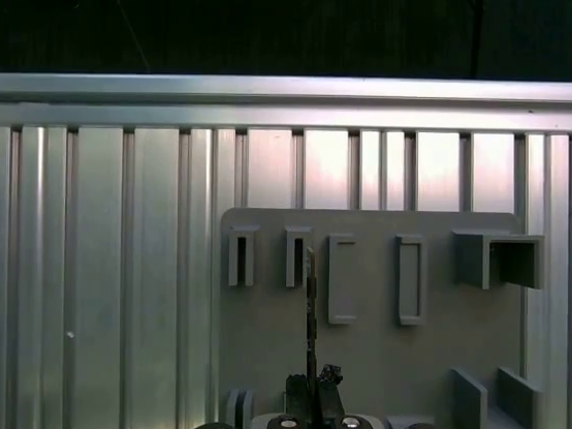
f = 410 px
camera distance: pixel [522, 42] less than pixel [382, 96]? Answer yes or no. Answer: no
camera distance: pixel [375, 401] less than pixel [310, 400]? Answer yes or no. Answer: no
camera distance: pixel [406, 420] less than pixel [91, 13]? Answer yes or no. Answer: yes
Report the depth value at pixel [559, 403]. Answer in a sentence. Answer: It's about 28.6 centimetres away.
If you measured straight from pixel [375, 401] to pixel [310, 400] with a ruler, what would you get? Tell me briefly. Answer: Around 15.5 centimetres, point to point.
